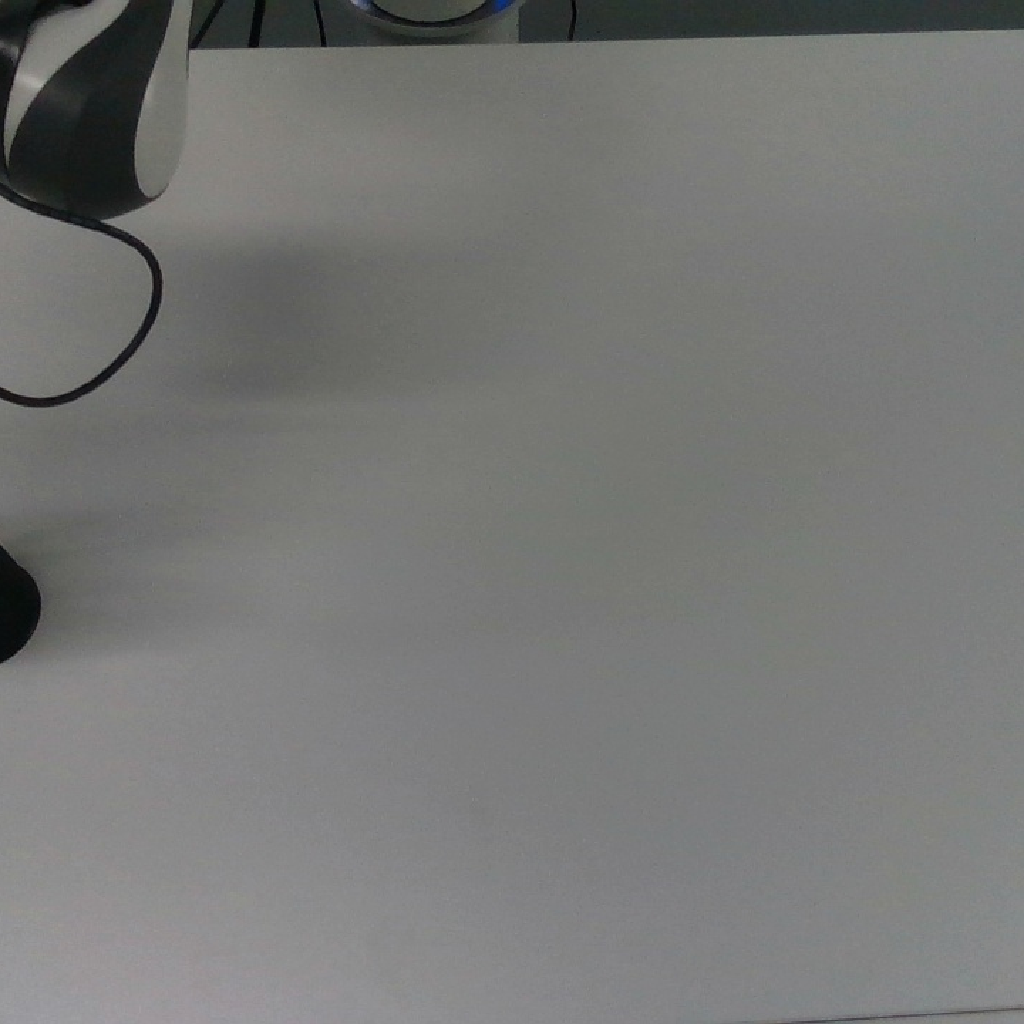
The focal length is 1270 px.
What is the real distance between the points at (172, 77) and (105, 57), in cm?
3.6
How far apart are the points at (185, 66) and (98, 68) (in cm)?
5.7
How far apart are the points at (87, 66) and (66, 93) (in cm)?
1.6
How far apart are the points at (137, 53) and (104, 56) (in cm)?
1.5
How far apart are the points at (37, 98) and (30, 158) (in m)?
0.030
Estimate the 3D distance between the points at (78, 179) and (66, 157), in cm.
1.2
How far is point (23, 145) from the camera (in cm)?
60.8
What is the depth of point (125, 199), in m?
0.638
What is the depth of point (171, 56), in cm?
62.5
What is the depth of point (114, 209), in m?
0.647
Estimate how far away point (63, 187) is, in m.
0.620
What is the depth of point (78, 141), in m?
0.599
